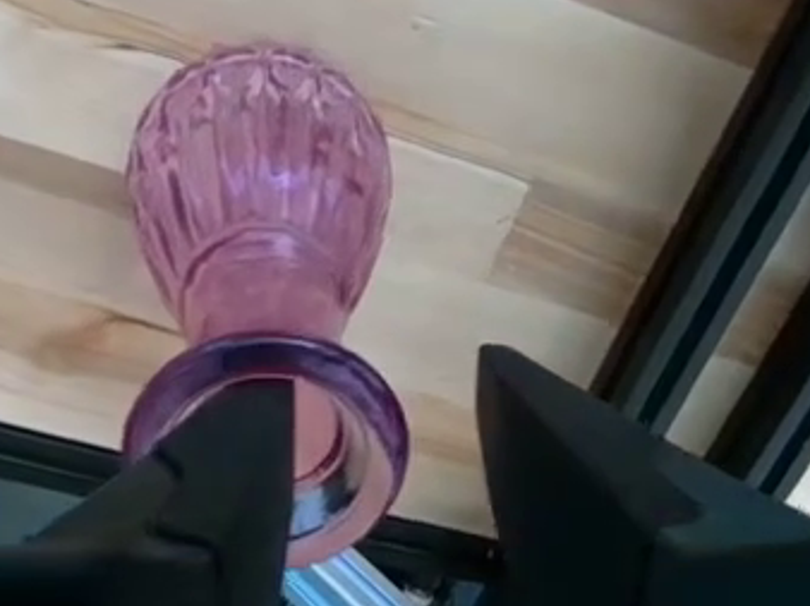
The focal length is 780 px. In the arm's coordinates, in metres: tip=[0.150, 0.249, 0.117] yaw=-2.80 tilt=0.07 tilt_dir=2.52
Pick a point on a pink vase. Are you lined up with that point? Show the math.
Pink vase: pixel (260, 154)
Spot straight below the gripper: (392, 380)
Offset right in the picture ≈ -0.021 m
Offset up in the picture ≈ 0.013 m
Picture right, in the arm's axes = (cos(yaw), sin(yaw)) = (cos(-2.80), sin(-2.80)) = (-0.942, -0.335)
Picture up, in the arm's axes = (-sin(yaw), cos(yaw)) = (0.335, -0.942)
Move = offset right × picture right + offset up × picture up = -0.021 × (-0.942, -0.335) + 0.013 × (0.335, -0.942) = (0.024, -0.005) m
Target = tip + move = (0.150, 0.249) + (0.024, -0.005) = (0.174, 0.244) m
Distance to move = √(0.024² + (-0.005)²) = 0.025 m
Lined up (within 0.02 m)? 0.025 ≥ 0.02, so no
